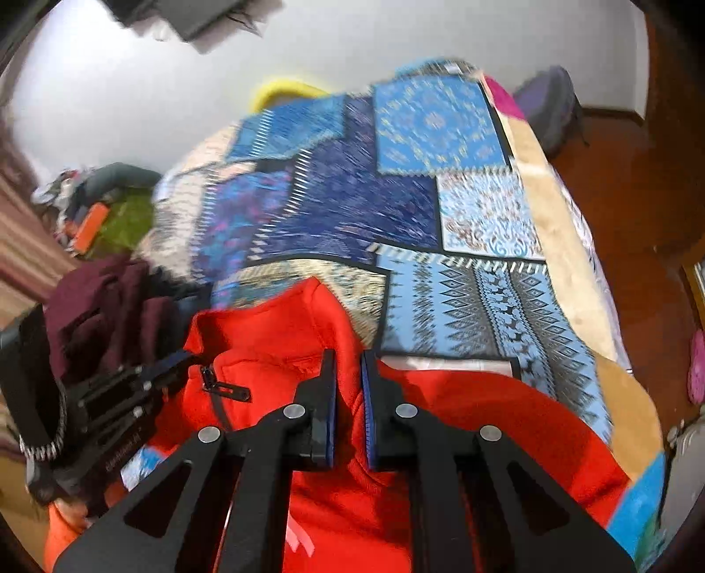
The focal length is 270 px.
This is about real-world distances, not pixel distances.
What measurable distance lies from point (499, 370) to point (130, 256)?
17.81 inches

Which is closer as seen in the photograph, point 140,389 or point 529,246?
point 140,389

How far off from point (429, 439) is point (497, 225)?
27.5 cm

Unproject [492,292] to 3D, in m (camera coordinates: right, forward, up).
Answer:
(0.133, 0.217, -0.001)

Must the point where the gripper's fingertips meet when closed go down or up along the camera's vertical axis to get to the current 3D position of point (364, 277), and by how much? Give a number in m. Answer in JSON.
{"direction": "up", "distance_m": 0.049}

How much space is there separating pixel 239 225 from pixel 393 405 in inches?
13.29

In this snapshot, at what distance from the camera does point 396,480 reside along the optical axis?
84 mm

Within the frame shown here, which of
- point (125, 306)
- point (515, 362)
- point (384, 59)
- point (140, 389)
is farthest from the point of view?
point (384, 59)

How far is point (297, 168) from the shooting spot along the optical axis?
1.258 ft

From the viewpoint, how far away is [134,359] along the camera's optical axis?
0.203 m

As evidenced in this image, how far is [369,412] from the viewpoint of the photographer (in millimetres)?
80

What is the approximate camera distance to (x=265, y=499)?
0.044 m

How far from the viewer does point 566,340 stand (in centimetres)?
15.6

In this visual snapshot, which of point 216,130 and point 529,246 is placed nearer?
point 529,246

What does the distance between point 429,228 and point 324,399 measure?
0.785 feet

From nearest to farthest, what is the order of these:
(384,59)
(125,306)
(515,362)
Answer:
(515,362)
(125,306)
(384,59)

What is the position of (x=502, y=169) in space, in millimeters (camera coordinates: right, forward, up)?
(213, 293, 164)

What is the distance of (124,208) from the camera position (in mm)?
1027

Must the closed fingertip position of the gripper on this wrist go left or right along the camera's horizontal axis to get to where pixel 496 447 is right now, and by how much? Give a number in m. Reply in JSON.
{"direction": "right", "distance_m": 0.040}

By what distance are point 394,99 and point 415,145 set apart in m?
0.098

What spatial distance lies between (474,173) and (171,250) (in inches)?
19.65

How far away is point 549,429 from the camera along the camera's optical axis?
0.282ft

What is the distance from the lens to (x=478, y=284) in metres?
0.225

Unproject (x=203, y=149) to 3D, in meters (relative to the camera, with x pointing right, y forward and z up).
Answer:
(-0.296, 0.459, 0.298)

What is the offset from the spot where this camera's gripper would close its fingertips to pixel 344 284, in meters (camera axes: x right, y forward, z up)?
(-0.001, 0.097, 0.042)

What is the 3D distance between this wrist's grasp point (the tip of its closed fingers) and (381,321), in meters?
0.074
